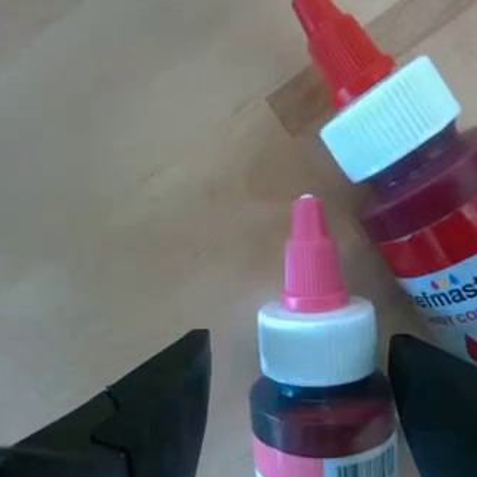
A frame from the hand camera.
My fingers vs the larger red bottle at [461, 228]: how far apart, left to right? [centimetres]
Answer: Right 3.0 centimetres
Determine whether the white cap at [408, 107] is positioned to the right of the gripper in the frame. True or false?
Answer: True
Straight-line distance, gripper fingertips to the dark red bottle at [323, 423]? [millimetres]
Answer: 18 millimetres
